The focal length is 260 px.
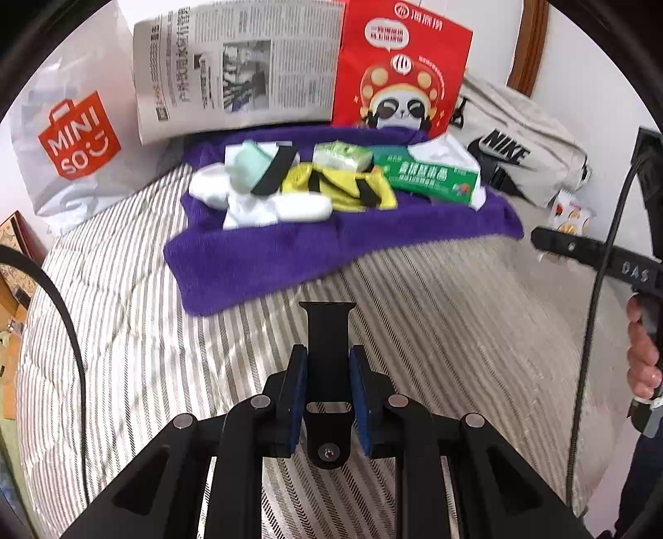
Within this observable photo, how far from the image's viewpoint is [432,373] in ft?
0.506

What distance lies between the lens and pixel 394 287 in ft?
0.639

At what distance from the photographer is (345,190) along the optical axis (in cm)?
21.7

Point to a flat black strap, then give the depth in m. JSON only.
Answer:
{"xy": [327, 344], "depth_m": 0.125}

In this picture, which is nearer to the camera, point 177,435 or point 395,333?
point 177,435

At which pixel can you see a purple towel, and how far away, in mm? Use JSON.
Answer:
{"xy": [290, 257], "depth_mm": 173}

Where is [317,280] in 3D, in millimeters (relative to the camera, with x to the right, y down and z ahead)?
(-8, -6, 191)

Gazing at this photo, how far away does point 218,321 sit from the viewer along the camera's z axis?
162mm

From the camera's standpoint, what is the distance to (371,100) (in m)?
0.302

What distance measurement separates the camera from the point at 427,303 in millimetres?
189

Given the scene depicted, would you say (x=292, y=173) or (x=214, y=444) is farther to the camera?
(x=292, y=173)

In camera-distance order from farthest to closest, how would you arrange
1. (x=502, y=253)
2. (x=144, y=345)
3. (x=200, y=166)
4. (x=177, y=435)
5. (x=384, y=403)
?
(x=502, y=253)
(x=200, y=166)
(x=144, y=345)
(x=384, y=403)
(x=177, y=435)

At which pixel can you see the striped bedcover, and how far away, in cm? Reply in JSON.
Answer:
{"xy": [124, 332], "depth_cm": 14.5}

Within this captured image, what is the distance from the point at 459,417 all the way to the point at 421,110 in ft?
1.420

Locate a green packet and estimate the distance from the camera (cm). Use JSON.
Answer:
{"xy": [431, 178], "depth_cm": 25.0}

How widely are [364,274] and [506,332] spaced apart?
0.449 ft

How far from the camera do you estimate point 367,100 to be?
30.1 cm

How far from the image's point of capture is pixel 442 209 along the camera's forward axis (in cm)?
21.1

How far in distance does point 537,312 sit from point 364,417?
0.237 metres

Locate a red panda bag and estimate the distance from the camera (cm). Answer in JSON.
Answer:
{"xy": [402, 75], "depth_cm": 27.3}

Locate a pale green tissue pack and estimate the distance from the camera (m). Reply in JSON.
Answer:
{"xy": [342, 156], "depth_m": 0.250}

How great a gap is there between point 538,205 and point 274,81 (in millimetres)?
518

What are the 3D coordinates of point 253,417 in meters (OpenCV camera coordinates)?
(-0.023, 0.040, 0.068)
